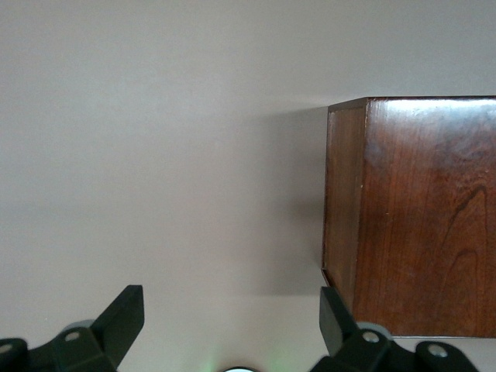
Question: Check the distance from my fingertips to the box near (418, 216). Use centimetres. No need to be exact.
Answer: About 34 centimetres.

